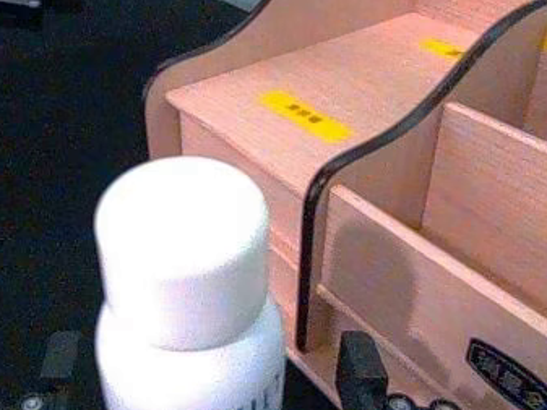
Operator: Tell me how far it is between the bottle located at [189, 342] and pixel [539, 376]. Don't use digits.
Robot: one hundred five millimetres
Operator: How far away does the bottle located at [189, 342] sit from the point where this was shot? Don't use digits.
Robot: one hundred thirty millimetres
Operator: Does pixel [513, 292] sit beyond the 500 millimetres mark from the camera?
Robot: no
